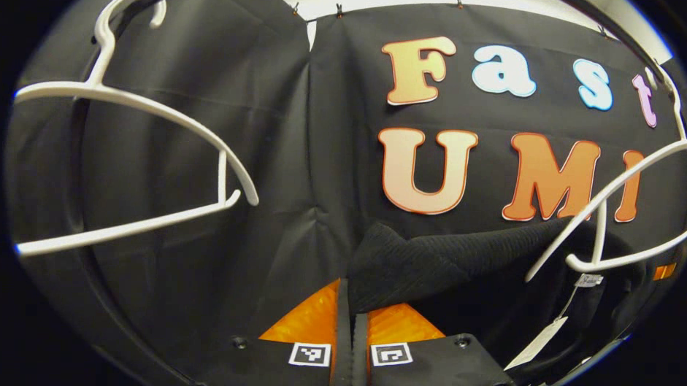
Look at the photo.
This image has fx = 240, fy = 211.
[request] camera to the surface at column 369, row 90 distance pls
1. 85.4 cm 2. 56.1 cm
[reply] 1.
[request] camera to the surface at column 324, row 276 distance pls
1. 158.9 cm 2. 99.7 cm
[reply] 2.
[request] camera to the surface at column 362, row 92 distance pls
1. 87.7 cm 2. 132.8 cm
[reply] 1.
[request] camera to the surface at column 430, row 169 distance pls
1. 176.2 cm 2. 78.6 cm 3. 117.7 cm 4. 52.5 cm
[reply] 2.
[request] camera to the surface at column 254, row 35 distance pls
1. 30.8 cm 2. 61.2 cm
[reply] 2.
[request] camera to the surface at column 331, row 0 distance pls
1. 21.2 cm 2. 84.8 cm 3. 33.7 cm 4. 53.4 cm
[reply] 2.
